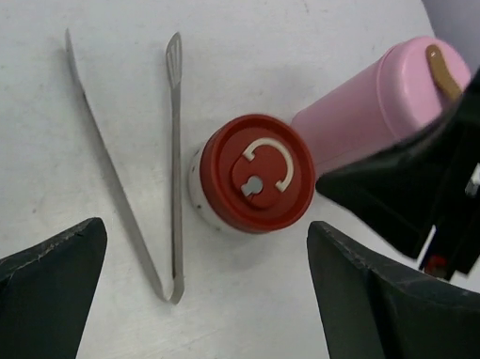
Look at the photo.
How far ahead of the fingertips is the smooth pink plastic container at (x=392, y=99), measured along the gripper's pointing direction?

17.8 cm

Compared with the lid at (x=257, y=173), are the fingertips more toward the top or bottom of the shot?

bottom

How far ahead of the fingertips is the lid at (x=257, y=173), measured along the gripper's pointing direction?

15.1 cm

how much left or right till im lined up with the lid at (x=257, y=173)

right 4.2 cm

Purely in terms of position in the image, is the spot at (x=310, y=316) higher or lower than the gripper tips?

lower

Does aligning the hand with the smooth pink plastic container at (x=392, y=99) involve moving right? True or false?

true

